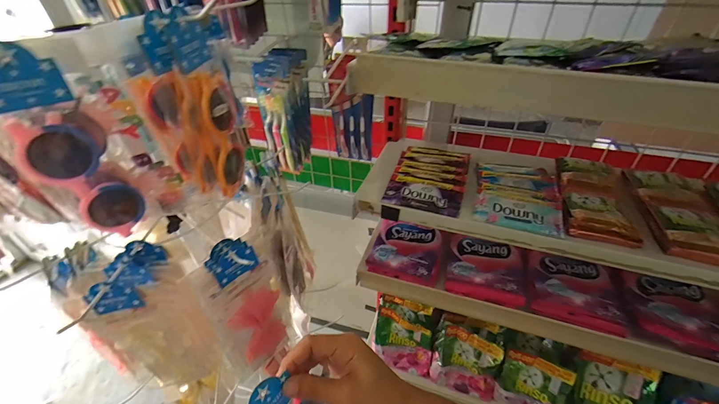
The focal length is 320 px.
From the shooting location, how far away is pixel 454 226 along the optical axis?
448 mm

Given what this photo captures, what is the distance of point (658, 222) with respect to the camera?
0.41 m

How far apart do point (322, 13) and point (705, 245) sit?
24.01 inches

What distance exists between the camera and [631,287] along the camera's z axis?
0.52m

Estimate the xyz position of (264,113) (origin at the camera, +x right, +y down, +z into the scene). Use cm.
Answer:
(-19.4, -18.0, 64.9)

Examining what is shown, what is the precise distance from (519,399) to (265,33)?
95.2cm

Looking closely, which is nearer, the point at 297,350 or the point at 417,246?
the point at 297,350

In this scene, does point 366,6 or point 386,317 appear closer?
point 366,6

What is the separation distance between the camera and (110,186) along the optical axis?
28.7 cm

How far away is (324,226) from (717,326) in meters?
0.94

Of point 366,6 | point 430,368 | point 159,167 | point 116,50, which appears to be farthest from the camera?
point 430,368

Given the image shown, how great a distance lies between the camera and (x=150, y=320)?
37.0cm

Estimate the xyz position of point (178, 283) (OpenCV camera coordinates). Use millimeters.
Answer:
(-213, 96, 374)

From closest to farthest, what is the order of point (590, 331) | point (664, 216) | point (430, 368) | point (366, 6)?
point (664, 216)
point (590, 331)
point (366, 6)
point (430, 368)

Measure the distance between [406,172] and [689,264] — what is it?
36.7cm

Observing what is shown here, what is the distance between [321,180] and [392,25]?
469 mm

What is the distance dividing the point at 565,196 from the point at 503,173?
0.312 ft

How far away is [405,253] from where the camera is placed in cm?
56.6

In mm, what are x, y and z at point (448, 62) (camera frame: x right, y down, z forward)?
(92, -144, 328)

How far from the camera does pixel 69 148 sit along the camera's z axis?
29.1 centimetres

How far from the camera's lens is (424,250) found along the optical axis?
565 millimetres

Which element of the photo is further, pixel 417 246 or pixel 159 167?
pixel 417 246

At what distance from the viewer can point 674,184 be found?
47.7 cm
